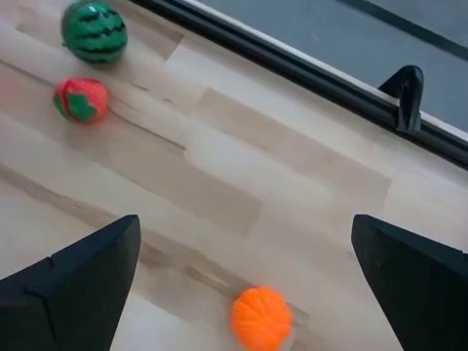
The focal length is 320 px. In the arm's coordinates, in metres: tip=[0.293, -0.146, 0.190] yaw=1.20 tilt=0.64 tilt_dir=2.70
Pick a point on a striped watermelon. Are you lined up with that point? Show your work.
Striped watermelon: pixel (94, 30)
Where the gripper would land, going straight down: (226, 253)
Gap right in the picture ≈ -0.129 m
Gap up in the picture ≈ 0.201 m
Picture right, in the arm's axes = (cos(yaw), sin(yaw)) = (cos(1.20), sin(1.20)) = (0.362, 0.932)
Picture up, in the arm's axes = (-sin(yaw), cos(yaw)) = (-0.932, 0.362)
Move = gap right * picture right + gap up * picture up = -0.129 * (0.362, 0.932) + 0.201 * (-0.932, 0.362) = (-0.234, -0.047) m
Target = tip + move = (0.293, -0.146) + (-0.234, -0.047) = (0.059, -0.193) m
Distance to move = sqrt((-0.234)^2 + (-0.047)^2) = 0.239 m
Lined up (within 0.02 m)? 0.239 >= 0.02, so no
